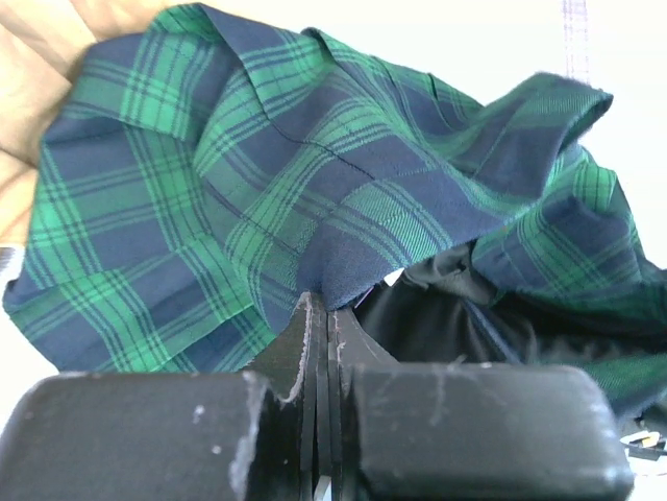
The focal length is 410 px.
**Estimate the depth separation of pixel x=13, y=209 relative to the skirt seen at x=313, y=198. I need it in cm. Number only.**
6.3

**Estimate the depth separation of pixel x=399, y=42 relative to pixel x=144, y=30. I need it in cm. Number only.**
9.9

**Estimate the depth separation of pixel x=433, y=117 relative to pixel x=280, y=222. I need it in cm. Number only.**
10.5

**How far away from the viewer does pixel x=422, y=334 sit? I need it in cm. Number only.**
30.6

**How far back from the lens is pixel x=626, y=281? I need it in cm. Number only.**
31.8

**How far is the skirt seen at x=313, y=198 away from pixel x=399, y=42? I need it in cm. Number only.**
23.9

